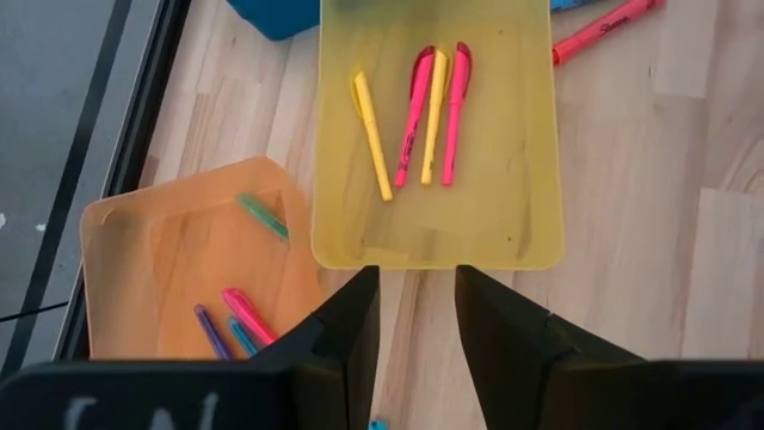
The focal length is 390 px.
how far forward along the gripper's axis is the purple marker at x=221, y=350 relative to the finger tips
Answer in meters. Estimated 0.196 meters.
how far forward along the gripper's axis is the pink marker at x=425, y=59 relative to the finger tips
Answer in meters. Estimated 0.297 meters.
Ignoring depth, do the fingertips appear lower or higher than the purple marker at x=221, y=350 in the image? The fingertips are higher in the image.
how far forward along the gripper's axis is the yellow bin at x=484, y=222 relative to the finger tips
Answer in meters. Estimated 0.230 meters.
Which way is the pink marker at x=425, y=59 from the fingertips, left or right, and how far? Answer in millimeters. Probably 27 millimeters right.
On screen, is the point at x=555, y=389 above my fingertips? No.
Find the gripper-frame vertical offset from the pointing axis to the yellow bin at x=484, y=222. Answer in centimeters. Go 6.7 centimeters down.
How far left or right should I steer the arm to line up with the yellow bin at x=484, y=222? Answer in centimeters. Should be 7.8 centimeters right.
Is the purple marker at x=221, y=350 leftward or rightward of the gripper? For the purple marker at x=221, y=350, it's left.
